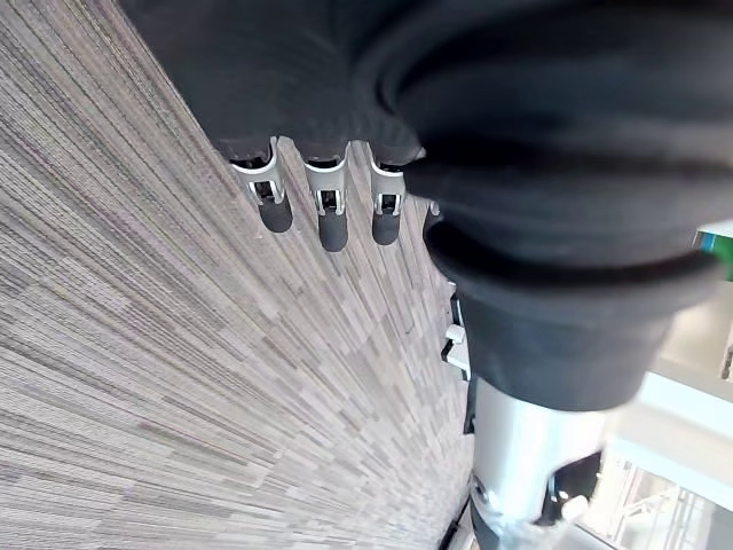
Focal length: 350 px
Along the camera's viewing axis, the point at x=84, y=180 is 50 centimeters out.
The point at x=515, y=378 is at a depth of 12 centimeters.
The point at x=528, y=304 lies at a distance from the point at x=228, y=131 of about 8 centimeters.
Looking through the camera, the point at x=228, y=131 is about 9 centimeters away.
The point at x=528, y=304 lies at roughly 7 centimeters from the camera.
Seen from the camera, the point at x=298, y=374 lies at a depth of 106 centimeters.
In the real scene, the point at x=515, y=378 and the point at x=253, y=325 are separated by 81 centimeters, point to point.
Comparing the point at x=253, y=325 with the point at x=582, y=270, the nearer to the camera is the point at x=582, y=270.
